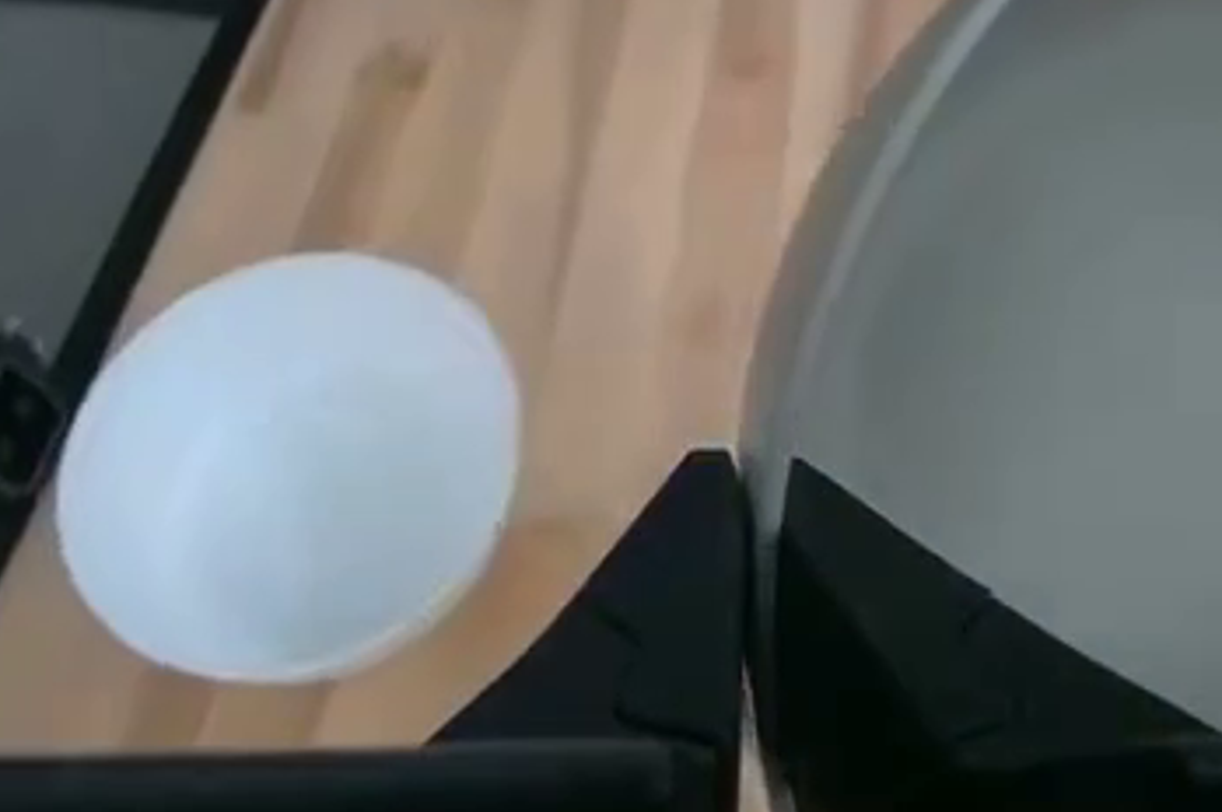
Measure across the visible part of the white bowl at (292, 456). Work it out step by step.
Actual span ≈ 15.5 cm
Edges: (61, 467), (516, 467)
Apparent span = 516 - 61 = 455 px
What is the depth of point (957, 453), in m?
0.141
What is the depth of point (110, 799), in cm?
3.4
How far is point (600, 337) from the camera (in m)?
0.473
